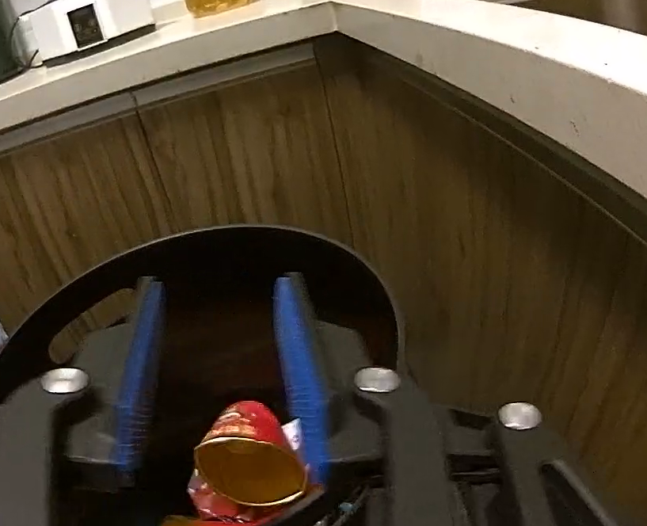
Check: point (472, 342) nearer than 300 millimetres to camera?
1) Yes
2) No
2
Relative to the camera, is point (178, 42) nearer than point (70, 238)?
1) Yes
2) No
1
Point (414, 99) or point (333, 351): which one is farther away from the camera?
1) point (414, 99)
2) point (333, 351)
1
